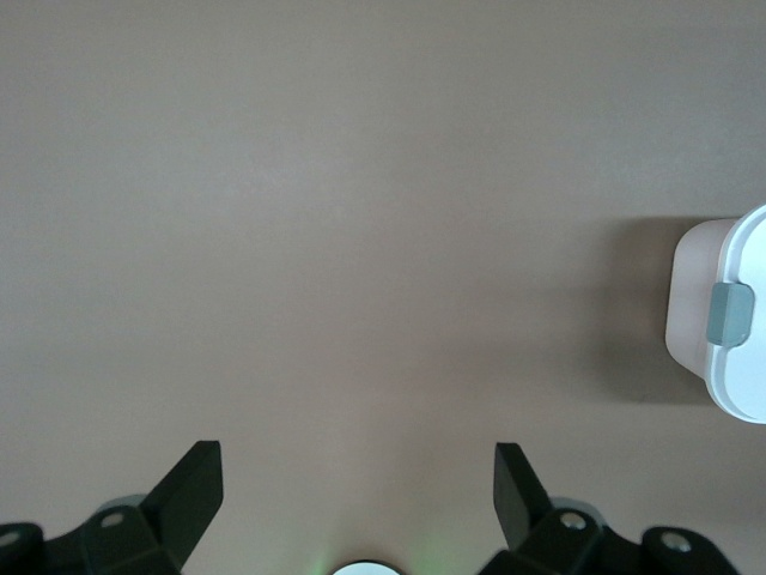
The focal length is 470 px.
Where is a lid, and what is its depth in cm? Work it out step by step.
Position in the image: (735, 377)
Edges: (736, 224), (736, 416)
Span in the image = 416 - 224 = 192 px
Physical span ≈ 20.5 cm
Depth = focal length * physical span / span in the image = 470 * 20.5 / 192 = 50.2 cm
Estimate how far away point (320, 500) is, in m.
0.692
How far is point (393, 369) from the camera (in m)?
0.657
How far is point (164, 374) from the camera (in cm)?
67.1
